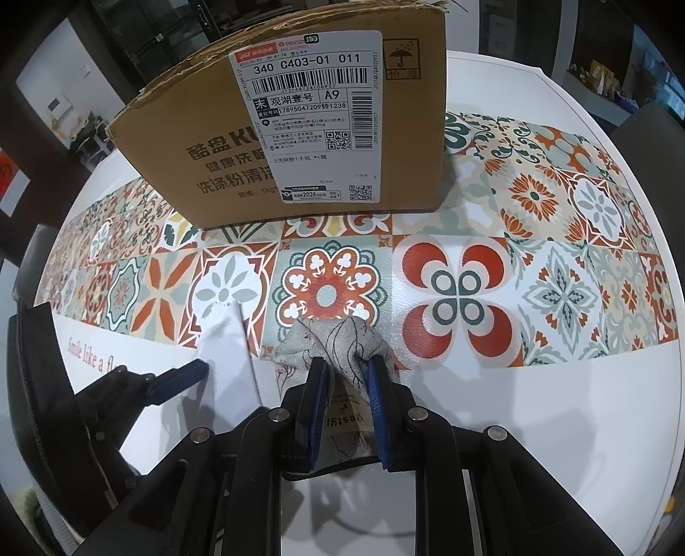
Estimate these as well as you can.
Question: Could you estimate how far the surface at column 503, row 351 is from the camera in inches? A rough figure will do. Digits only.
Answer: 6

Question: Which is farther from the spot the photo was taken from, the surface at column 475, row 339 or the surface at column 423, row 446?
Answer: surface at column 475, row 339

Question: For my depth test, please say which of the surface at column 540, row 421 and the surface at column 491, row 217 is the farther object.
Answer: surface at column 491, row 217

